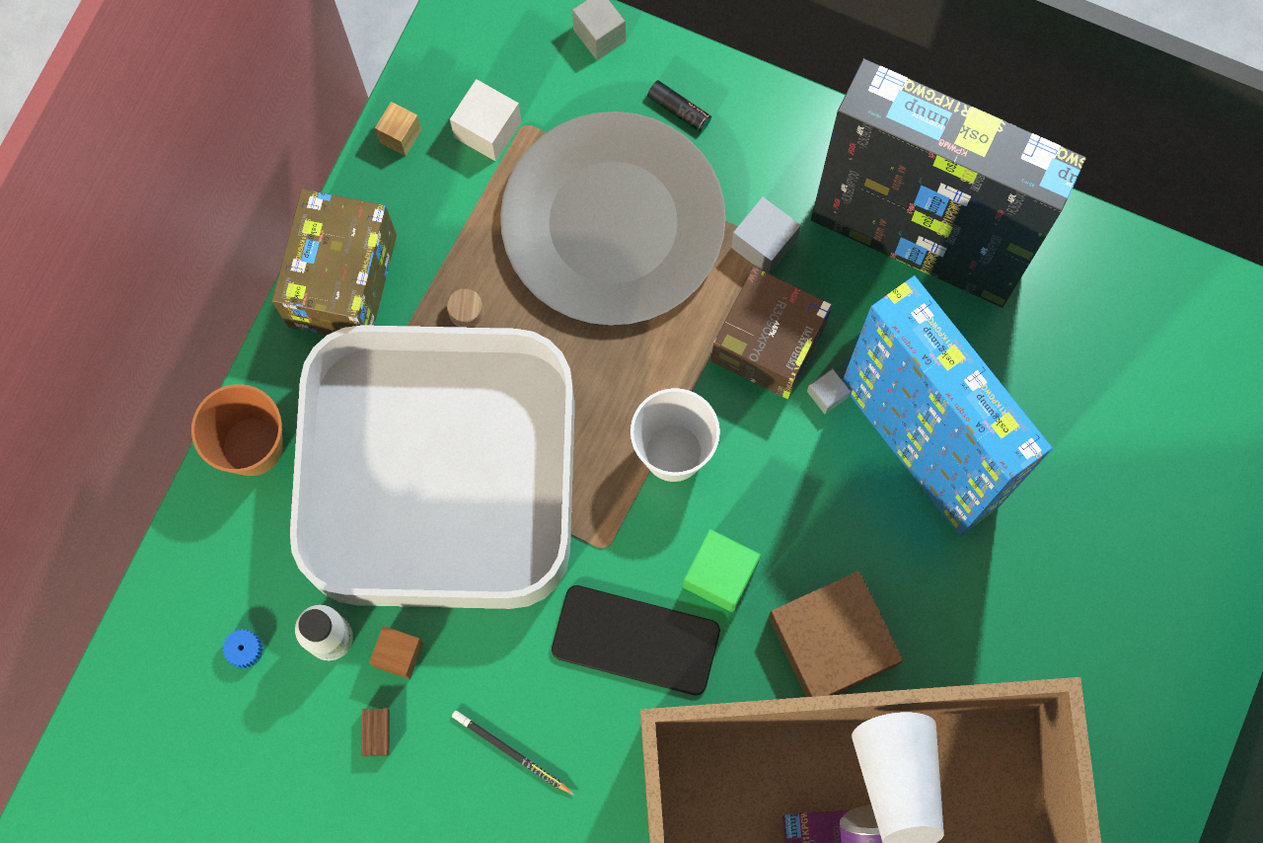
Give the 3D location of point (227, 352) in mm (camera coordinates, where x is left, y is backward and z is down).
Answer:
(556, -2706, -94)

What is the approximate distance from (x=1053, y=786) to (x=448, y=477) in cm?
66.8

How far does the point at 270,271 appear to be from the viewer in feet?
8.99

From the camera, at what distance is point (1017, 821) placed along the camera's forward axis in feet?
6.29

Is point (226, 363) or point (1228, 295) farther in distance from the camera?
point (226, 363)

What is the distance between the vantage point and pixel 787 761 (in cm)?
193.2

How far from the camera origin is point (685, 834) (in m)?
1.92

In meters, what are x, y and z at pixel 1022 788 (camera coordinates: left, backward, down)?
(-0.383, -1.925, 0.359)

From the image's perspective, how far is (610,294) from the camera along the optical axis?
2.04m

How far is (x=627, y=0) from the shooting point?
2384mm

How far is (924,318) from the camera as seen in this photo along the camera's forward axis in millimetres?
1752

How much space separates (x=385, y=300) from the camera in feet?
6.72

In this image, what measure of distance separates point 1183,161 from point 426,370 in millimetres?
856

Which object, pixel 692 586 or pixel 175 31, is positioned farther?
pixel 175 31

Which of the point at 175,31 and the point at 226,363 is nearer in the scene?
the point at 175,31

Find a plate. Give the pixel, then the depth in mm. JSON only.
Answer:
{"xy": [613, 218], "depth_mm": 2061}

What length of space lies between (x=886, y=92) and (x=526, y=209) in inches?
17.53

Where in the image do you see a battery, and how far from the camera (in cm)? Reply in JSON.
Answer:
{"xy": [679, 106], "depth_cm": 207.5}

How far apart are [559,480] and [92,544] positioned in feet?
2.64
